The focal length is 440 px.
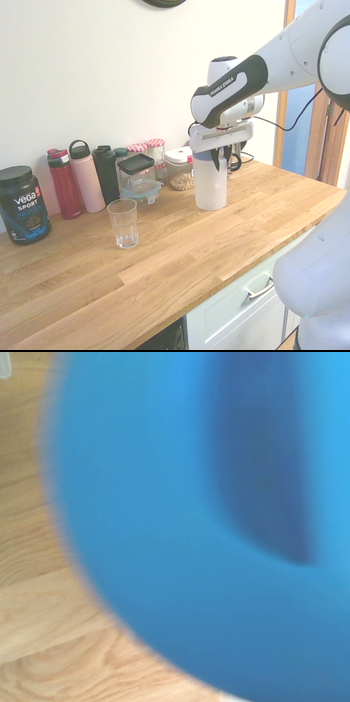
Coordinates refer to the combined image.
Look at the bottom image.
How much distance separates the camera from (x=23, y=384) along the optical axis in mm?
371

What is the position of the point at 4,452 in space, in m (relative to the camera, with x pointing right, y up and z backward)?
(-0.134, 0.059, -0.355)

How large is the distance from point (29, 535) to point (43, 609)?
56 millimetres

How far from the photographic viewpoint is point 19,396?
0.368 meters

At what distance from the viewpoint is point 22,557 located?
334 mm

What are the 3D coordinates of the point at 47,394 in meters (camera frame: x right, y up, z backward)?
(-0.105, 0.110, -0.371)

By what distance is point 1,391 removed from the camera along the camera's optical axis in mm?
368

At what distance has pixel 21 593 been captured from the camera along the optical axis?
32.7 centimetres

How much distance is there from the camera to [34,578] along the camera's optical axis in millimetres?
330

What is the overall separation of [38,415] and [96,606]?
16.2 cm

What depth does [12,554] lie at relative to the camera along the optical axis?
1.096 ft

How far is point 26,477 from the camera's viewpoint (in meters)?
0.350

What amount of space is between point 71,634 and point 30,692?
4.5cm

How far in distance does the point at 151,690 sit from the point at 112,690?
0.027 meters

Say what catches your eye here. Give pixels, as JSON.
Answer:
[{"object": "blurred blue lid", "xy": [210, 534]}]
